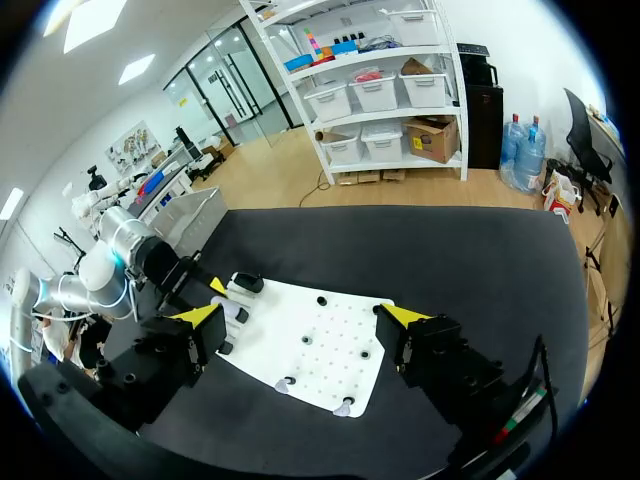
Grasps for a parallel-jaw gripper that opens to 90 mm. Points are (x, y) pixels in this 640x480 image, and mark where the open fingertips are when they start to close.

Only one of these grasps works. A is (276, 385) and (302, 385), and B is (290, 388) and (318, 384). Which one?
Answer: A

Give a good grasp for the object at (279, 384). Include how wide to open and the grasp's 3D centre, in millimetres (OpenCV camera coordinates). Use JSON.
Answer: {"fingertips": [[288, 407], [289, 364]], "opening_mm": 60, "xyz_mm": [-23, 190, 213]}

